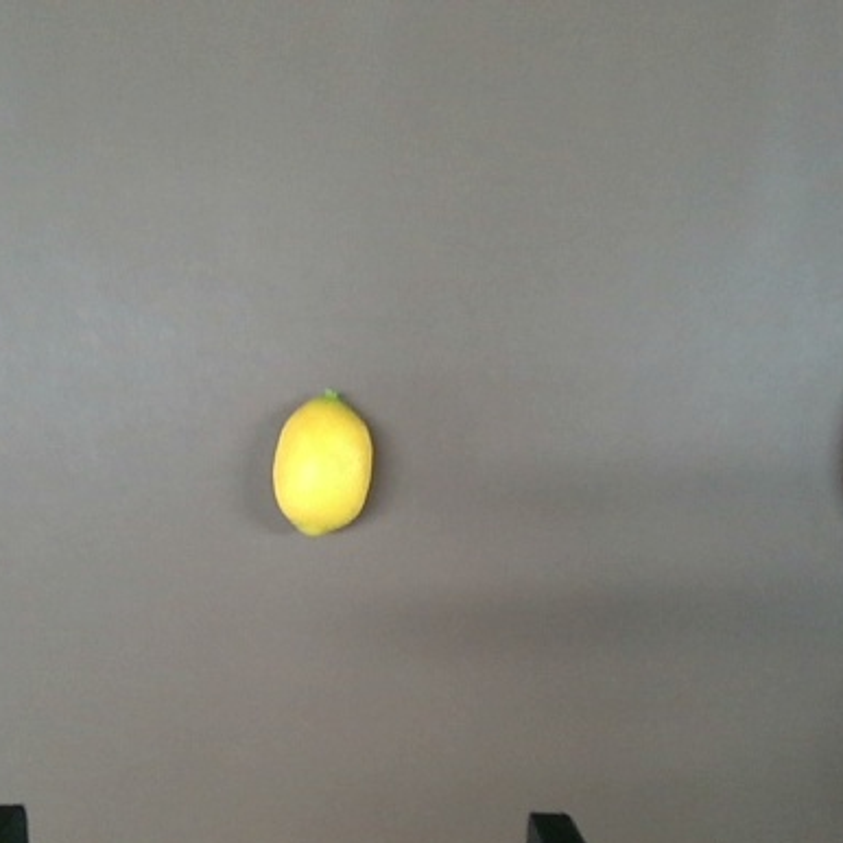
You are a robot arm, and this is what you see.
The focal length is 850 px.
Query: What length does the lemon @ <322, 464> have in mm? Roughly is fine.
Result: 87
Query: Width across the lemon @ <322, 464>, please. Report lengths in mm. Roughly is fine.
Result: 62
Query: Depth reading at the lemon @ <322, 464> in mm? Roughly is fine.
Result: 522
